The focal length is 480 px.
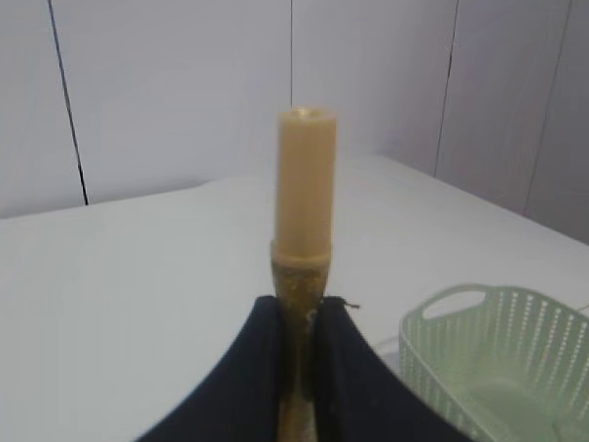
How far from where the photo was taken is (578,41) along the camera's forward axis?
3.732 ft

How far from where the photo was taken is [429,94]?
108.2cm

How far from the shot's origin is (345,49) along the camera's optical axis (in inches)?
37.42

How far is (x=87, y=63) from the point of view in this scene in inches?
30.13

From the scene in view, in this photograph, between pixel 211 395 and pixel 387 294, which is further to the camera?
pixel 387 294

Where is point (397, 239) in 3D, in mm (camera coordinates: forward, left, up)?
(710, -152, -26)

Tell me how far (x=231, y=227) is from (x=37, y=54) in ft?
1.310

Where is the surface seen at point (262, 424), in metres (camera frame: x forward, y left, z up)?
(0.077, 0.005, -0.032)

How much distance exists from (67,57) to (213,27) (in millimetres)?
243

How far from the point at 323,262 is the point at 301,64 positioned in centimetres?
87.7

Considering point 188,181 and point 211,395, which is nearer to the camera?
point 211,395

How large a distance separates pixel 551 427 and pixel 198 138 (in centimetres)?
70.6

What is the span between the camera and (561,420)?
407 mm

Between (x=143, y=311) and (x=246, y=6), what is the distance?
1.860 feet

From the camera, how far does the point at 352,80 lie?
3.233ft

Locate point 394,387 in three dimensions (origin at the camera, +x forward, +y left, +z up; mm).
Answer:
(81, -16, -27)

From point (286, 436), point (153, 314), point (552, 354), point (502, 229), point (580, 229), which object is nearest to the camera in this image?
point (286, 436)

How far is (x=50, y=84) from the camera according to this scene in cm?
75.5

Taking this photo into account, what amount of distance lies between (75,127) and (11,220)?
0.181 meters

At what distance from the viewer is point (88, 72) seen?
2.530 ft

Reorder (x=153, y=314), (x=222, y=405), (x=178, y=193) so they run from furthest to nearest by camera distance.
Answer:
1. (x=178, y=193)
2. (x=153, y=314)
3. (x=222, y=405)

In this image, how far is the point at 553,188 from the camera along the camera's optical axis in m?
1.277

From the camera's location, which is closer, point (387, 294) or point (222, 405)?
point (222, 405)
